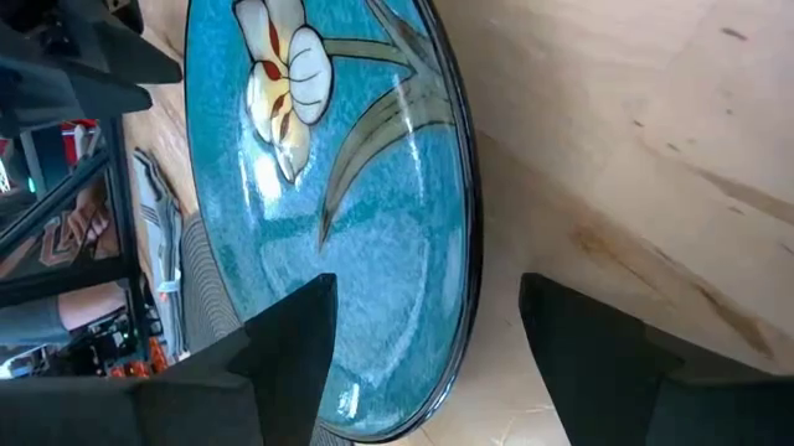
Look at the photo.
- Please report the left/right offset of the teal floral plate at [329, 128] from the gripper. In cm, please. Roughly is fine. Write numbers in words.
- left: four centimetres
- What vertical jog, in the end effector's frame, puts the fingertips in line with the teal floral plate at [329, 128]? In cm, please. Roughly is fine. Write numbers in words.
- up: four centimetres
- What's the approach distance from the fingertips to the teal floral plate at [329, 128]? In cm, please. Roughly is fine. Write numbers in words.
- six centimetres
